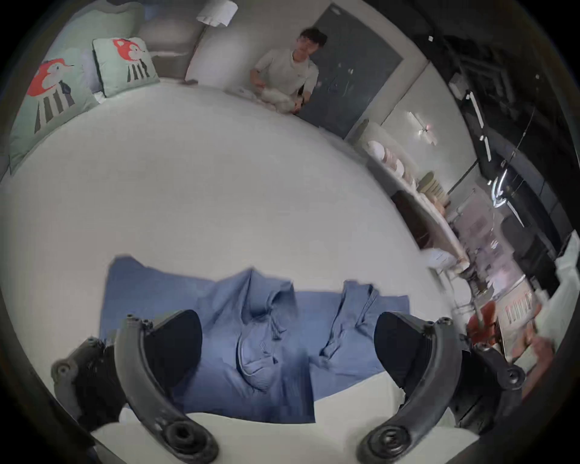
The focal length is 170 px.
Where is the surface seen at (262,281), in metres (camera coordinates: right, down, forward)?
(-0.031, 0.057, 0.186)

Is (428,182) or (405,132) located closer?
(405,132)

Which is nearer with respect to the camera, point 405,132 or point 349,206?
point 349,206

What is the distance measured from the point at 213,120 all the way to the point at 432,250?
78.70 inches

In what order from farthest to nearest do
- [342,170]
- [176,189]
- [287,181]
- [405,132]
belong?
[405,132] > [342,170] > [287,181] > [176,189]

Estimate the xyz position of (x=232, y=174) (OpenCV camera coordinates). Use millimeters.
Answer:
(-110, -109, 303)

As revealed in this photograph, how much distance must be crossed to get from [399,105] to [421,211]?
2140 mm

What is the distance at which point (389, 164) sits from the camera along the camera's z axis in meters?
2.376

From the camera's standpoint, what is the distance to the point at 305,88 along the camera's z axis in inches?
40.70

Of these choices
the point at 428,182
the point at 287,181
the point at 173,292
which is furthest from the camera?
the point at 428,182

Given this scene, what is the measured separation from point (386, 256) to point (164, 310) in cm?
46.2

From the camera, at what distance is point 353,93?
2.013m

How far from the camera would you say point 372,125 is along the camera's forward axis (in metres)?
2.288

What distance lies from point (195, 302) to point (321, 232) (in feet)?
0.805

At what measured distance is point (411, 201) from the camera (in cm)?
149.8

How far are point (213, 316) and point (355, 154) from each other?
3.848 feet

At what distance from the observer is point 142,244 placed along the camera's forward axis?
149 mm

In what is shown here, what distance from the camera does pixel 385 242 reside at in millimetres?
455

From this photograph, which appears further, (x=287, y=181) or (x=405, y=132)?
(x=405, y=132)

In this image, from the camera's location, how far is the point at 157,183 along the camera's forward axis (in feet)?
0.675

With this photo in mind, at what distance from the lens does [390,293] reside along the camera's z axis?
0.317 meters

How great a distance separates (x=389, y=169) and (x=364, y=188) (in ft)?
6.875

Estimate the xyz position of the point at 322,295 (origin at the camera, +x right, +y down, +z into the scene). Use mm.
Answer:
(44, 87, 221)
